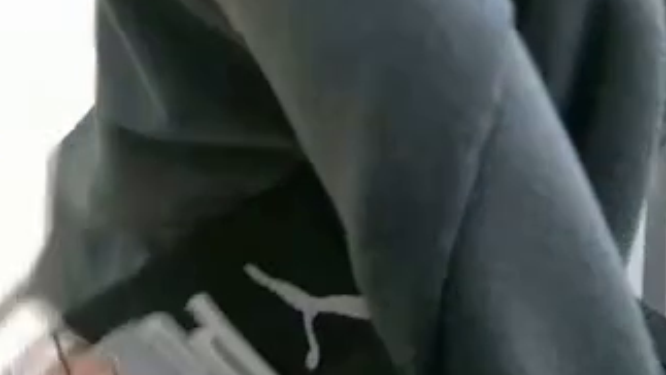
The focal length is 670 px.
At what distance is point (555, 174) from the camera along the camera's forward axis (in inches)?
2.46

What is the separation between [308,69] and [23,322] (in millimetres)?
290

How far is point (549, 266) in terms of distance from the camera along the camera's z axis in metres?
0.062

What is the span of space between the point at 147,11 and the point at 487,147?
6.2 centimetres

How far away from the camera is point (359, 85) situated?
66 millimetres

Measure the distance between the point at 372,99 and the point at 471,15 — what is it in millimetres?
13

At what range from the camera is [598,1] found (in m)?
0.075

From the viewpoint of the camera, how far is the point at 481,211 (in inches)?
2.46

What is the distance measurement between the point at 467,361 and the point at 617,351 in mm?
14

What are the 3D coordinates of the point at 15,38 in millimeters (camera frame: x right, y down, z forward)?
(-164, -79, 373)

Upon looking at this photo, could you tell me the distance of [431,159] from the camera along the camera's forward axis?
0.064m

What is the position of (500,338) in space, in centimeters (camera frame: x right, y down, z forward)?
(1.5, 1.4, 6.1)

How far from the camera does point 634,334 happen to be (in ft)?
0.205

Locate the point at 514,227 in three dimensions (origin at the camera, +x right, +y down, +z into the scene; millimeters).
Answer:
(17, 4, 62)

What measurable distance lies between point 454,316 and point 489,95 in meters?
0.021

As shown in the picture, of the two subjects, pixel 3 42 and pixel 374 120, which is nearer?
pixel 374 120

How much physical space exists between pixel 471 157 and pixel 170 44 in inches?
2.27

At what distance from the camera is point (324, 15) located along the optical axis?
68 millimetres

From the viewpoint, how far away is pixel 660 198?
6.030ft
